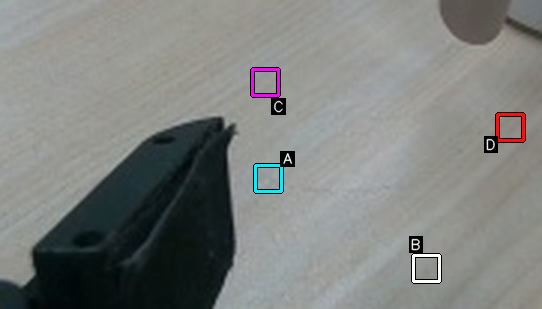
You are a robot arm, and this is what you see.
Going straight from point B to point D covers 0.048 m.
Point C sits 0.180 m from the camera.
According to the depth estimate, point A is 0.163 m from the camera.
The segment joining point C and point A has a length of 0.031 m.
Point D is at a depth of 0.165 m.
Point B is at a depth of 0.146 m.
